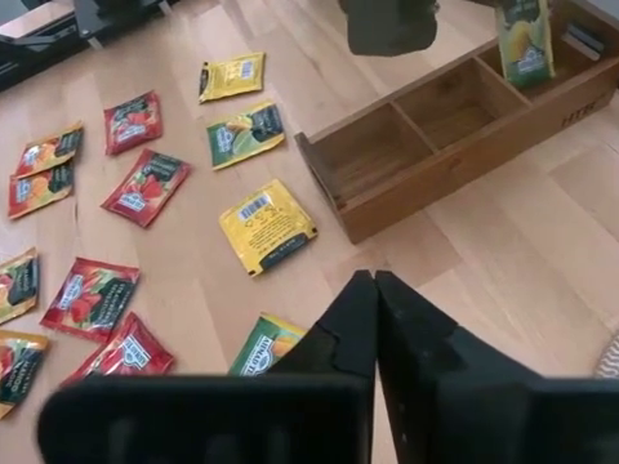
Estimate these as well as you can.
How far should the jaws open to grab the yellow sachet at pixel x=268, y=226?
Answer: 7 cm
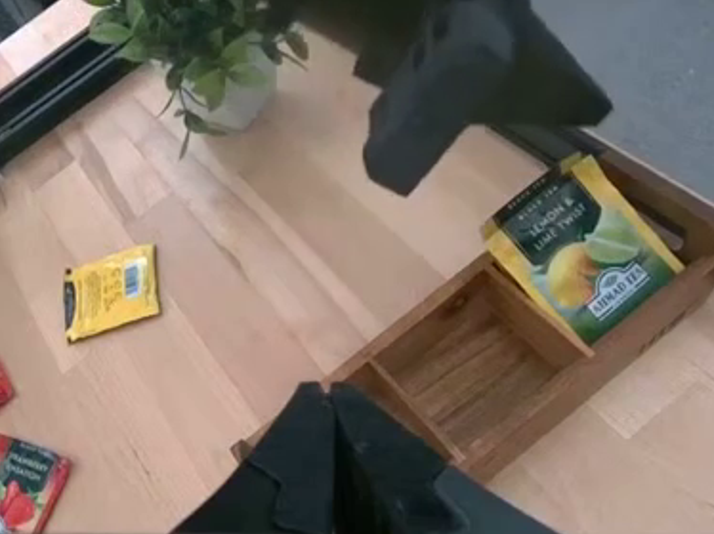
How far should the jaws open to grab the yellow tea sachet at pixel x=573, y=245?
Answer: 7 cm
